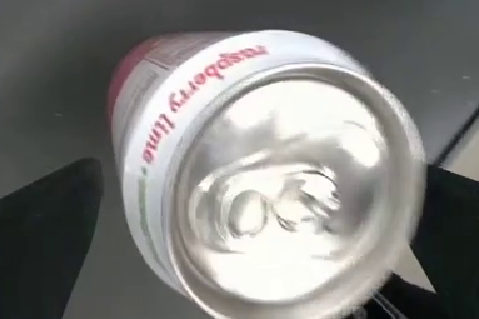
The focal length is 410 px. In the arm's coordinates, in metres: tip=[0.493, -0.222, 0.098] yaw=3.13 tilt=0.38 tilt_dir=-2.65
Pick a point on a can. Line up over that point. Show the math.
Can: pixel (268, 144)
Where the gripper would land: (243, 176)
Gap right in the picture ≈ -0.008 m (as if seen from straight overhead; perspective puts the point's pixel right of the landing spot)
Gap up in the picture ≈ 0.017 m
Picture right, in the arm's axes = (cos(yaw), sin(yaw)) = (cos(3.13), sin(3.13)) = (-1.000, 0.012)
Picture up, in the arm's axes = (-sin(yaw), cos(yaw)) = (-0.012, -1.000)
Move = gap right × picture right + gap up × picture up = -0.008 × (-1.000, 0.012) + 0.017 × (-0.012, -1.000) = (0.008, -0.017) m
New position = tip + move = (0.493, -0.222) + (0.008, -0.017) = (0.501, -0.239) m
Distance to move = √(0.008² + (-0.017)²) = 0.019 m
Lined up before the move (within 0.02 m)? 0.019 < 0.02, so yes
